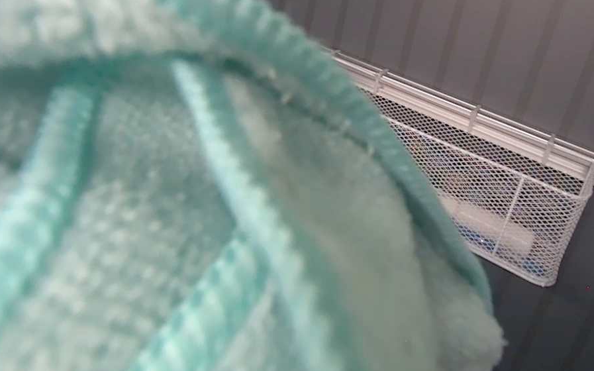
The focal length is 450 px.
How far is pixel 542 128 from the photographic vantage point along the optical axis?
0.530 metres

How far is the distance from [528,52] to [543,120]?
0.272 ft

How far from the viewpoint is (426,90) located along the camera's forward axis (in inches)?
23.60

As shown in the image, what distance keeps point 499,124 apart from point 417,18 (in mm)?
174

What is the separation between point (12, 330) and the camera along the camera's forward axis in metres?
0.051

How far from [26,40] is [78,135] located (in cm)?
1.0

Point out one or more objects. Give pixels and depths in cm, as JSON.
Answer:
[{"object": "cloth", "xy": [14, 203], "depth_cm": 5.1}]

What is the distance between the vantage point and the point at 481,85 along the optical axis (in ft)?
1.822

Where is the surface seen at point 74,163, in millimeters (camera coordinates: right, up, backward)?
(-24, 3, -53)

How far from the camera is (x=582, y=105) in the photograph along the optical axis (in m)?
0.494

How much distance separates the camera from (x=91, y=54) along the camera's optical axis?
50 millimetres

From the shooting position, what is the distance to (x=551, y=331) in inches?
24.15

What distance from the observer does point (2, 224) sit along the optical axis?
0.050 m

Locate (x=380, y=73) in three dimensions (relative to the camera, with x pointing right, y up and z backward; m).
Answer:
(0.124, 0.155, -0.628)

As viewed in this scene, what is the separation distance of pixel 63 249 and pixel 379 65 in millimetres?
618
